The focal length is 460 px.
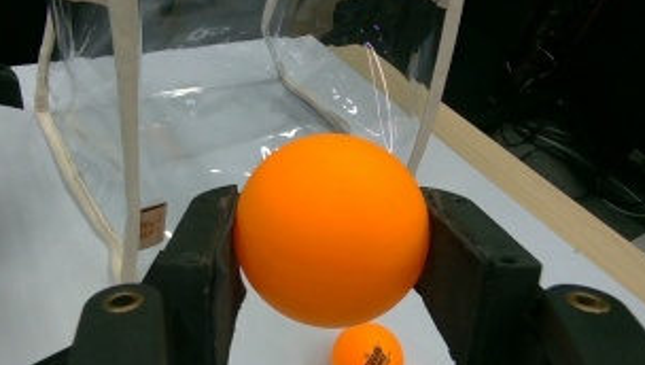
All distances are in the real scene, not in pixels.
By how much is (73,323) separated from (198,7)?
0.290 meters

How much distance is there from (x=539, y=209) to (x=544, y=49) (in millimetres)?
1546

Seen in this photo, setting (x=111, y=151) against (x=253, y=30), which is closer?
(x=111, y=151)

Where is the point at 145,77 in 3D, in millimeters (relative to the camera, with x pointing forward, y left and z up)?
(449, 176, 104)

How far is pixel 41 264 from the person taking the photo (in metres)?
0.271

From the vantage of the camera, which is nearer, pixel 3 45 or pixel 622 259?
pixel 622 259

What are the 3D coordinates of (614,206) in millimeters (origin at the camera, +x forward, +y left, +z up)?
(1604, -971, -83)

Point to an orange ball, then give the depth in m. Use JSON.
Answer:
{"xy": [329, 230], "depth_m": 0.071}

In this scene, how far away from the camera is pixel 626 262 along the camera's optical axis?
1.420 feet

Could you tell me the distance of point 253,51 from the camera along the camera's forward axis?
53.2 centimetres

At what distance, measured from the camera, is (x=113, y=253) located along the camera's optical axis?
28.5cm

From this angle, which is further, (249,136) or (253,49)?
(253,49)

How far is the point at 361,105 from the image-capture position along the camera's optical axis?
19.66 inches

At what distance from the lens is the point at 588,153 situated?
1.712 meters

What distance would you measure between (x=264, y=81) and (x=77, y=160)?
21.8cm

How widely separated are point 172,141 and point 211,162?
0.042 meters

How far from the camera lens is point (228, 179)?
1.204ft

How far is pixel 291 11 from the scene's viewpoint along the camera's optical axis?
0.459 m
